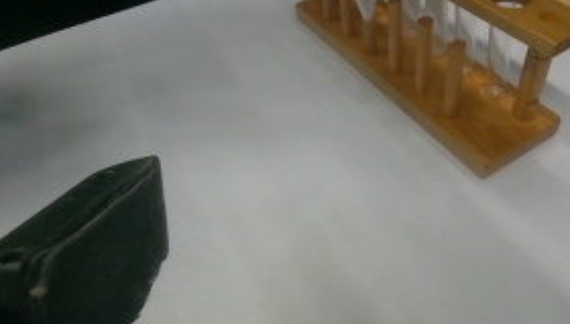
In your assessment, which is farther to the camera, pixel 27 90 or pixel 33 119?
pixel 27 90

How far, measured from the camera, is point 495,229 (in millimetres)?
240

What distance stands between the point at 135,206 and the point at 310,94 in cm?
27.3

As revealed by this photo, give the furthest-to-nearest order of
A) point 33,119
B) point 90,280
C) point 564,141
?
point 33,119 > point 564,141 > point 90,280

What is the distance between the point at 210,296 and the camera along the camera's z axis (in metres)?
0.245

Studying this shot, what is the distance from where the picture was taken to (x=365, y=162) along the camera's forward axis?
288 mm

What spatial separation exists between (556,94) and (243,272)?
0.818ft

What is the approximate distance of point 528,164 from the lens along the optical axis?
0.264m

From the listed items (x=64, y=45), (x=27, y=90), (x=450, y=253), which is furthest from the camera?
(x=64, y=45)

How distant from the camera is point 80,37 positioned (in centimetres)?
45.1

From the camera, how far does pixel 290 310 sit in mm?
231

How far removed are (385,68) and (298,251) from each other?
156 mm

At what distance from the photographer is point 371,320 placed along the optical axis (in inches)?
8.67

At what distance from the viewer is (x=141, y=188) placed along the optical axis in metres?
0.080

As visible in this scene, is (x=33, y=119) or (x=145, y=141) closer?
(x=145, y=141)

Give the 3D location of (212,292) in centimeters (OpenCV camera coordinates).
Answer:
(-3.8, 7.0, 24.6)

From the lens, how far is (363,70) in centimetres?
33.9

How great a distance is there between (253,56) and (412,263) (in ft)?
0.760

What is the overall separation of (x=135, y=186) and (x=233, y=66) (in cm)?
31.4

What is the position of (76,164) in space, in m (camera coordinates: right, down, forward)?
(-0.146, 0.001, 0.331)

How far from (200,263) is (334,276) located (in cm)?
7.7

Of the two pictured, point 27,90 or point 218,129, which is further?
point 27,90

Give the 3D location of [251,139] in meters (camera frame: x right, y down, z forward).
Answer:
(-0.023, -0.016, 0.319)
